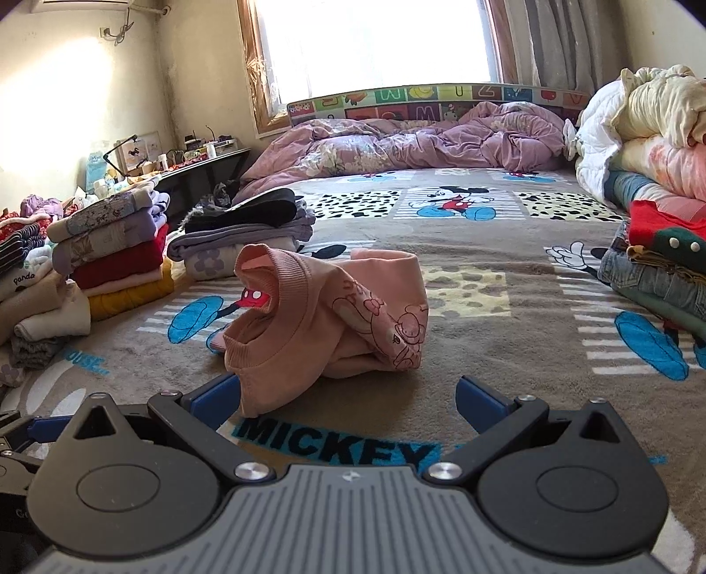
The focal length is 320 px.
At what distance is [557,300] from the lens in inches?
14.38

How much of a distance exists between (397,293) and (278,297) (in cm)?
11.7

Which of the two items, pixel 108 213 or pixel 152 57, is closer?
pixel 108 213

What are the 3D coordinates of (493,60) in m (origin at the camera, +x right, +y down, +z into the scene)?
(0.816, -1.331, 1.351)

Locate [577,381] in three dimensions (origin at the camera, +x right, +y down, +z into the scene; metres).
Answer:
(0.216, 0.079, 0.247)

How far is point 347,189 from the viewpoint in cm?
111.6

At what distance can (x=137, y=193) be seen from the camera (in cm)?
44.6

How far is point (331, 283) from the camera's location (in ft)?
0.897

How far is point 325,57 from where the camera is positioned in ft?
5.147

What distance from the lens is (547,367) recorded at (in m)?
0.273

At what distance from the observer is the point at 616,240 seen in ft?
1.175

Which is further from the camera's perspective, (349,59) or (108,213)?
(349,59)

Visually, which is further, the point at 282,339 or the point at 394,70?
the point at 394,70

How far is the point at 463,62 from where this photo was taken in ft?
4.674

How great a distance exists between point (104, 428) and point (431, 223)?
0.670 meters

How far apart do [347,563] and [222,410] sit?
0.089m

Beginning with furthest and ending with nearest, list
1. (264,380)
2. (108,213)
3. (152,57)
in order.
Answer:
(152,57) > (108,213) > (264,380)

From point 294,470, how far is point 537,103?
1918 mm

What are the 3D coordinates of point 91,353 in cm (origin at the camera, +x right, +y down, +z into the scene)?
(-40.6, 8.9, 39.9)

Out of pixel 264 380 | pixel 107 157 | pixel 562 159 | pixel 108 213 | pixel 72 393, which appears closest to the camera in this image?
pixel 264 380

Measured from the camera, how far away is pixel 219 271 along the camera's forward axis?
565 mm

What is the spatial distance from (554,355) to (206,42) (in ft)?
8.276

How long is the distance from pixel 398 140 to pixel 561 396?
141.5 cm
